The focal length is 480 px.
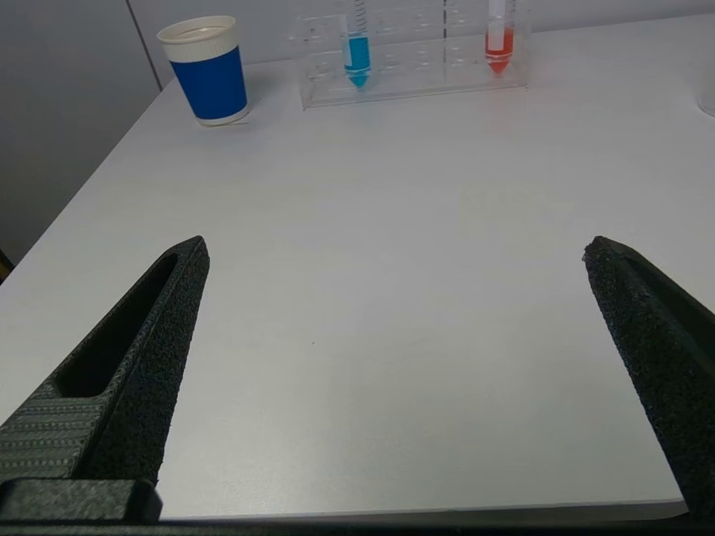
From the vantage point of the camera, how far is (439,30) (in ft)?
2.078

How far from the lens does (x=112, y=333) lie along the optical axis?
87 millimetres

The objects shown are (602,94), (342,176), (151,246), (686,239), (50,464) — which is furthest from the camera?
(602,94)

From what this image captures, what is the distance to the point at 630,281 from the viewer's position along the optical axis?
0.326ft

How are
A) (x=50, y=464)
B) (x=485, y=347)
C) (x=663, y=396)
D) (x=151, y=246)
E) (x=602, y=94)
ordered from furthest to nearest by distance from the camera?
(x=602, y=94)
(x=151, y=246)
(x=485, y=347)
(x=663, y=396)
(x=50, y=464)

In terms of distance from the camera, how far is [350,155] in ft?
1.410

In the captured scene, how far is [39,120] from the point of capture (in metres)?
0.742

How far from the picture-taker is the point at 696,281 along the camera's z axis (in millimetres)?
275

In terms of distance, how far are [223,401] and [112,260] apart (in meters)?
0.171

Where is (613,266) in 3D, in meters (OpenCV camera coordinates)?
(0.057, 0.000, 0.106)

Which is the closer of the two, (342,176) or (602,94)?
(342,176)

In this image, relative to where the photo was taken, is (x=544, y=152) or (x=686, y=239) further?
(x=544, y=152)

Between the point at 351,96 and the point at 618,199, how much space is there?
298 mm

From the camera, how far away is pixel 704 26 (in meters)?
0.568

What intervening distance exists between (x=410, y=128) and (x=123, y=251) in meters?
0.274

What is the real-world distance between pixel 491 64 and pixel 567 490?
0.429 metres

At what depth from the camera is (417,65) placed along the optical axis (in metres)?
0.541

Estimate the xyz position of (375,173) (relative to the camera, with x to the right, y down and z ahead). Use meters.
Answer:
(0.015, -0.080, 0.403)

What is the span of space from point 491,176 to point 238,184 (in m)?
0.213

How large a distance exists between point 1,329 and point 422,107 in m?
0.403

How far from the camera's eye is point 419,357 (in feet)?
0.853

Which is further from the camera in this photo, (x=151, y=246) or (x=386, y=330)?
(x=151, y=246)

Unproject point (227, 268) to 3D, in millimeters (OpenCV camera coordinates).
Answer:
(-90, 0, 334)
